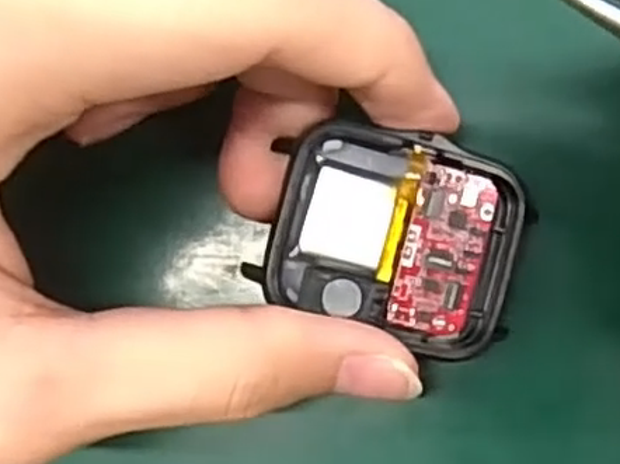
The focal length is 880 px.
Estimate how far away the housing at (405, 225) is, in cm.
15.8
